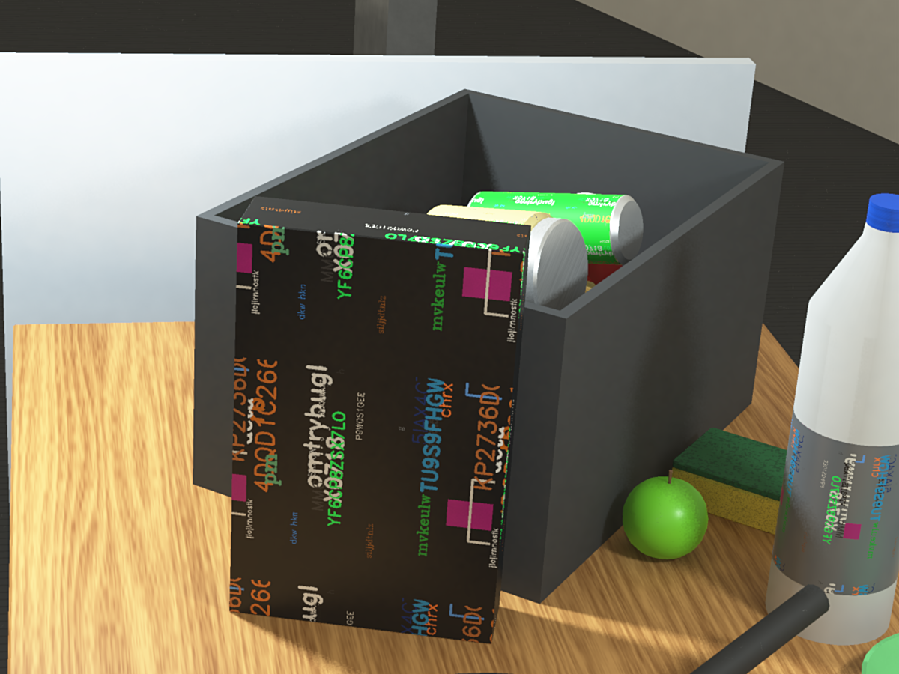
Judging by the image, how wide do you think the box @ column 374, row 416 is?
Side to side, the width of the box @ column 374, row 416 is about 0.18 metres.

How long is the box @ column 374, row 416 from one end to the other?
Measured end to end, the box @ column 374, row 416 is approximately 0.29 metres.

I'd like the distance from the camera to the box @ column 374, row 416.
The scene depth at the box @ column 374, row 416 is 1.34 metres.

